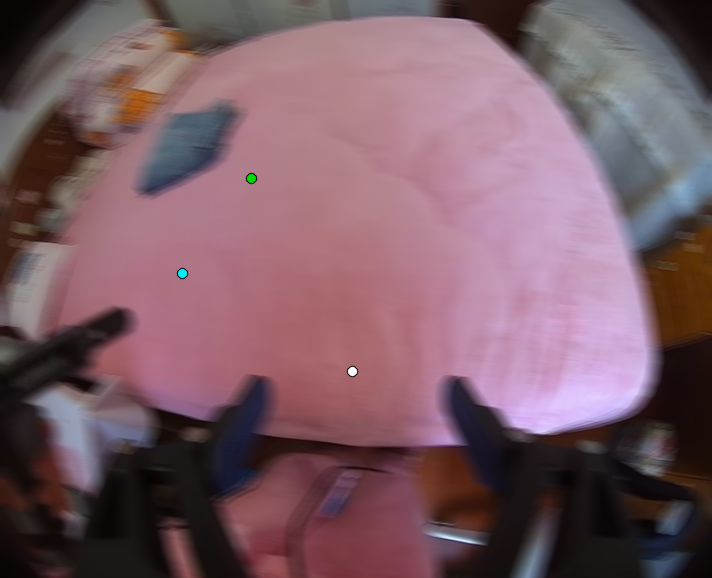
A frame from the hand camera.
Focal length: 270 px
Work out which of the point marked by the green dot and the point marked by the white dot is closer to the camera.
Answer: the point marked by the white dot
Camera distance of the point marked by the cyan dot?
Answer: 406 mm
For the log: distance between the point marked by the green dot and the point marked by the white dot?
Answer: 387 mm
